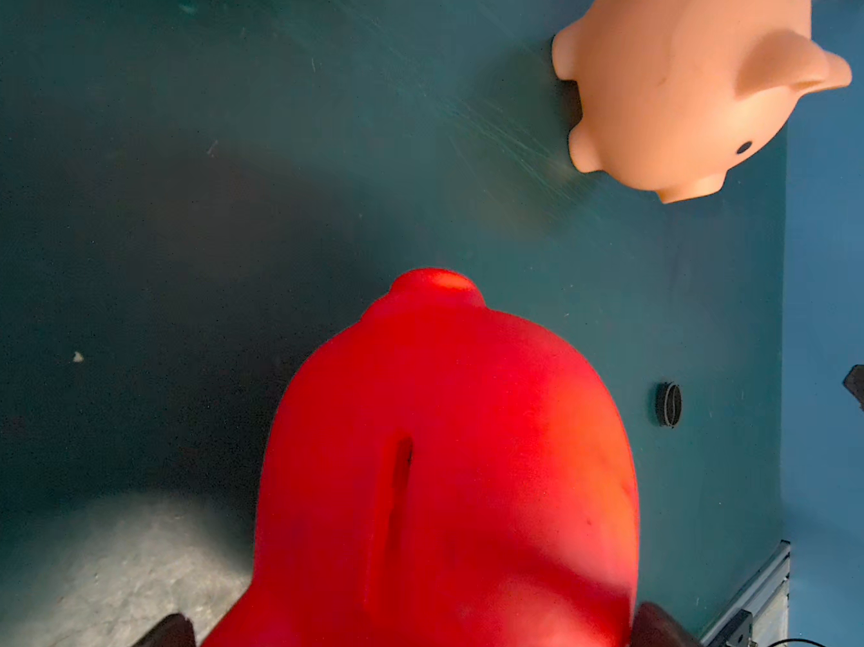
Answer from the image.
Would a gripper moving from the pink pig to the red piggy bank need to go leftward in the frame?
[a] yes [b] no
a

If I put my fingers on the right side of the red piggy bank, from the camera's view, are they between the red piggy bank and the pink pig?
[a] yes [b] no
a

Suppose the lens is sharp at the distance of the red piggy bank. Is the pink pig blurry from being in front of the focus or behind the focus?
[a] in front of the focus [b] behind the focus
b

